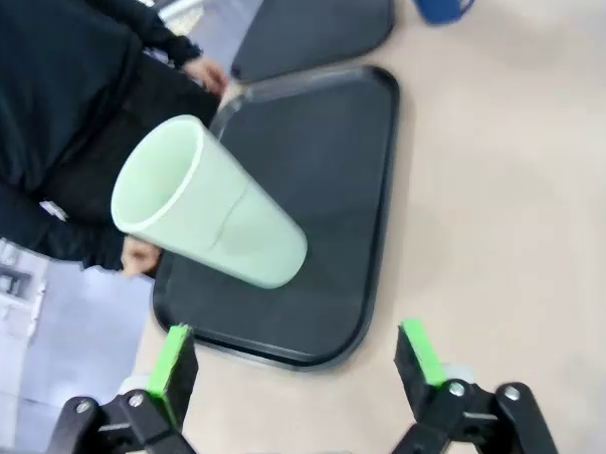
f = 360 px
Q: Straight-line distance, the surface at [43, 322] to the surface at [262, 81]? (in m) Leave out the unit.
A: 2.71
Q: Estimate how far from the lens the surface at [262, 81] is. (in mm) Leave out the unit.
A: 485
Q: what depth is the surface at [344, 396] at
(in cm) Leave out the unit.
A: 26
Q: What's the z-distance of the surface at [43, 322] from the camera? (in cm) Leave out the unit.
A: 218
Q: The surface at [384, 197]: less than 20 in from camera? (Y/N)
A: Y.
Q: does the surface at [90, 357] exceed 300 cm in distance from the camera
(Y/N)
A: N.
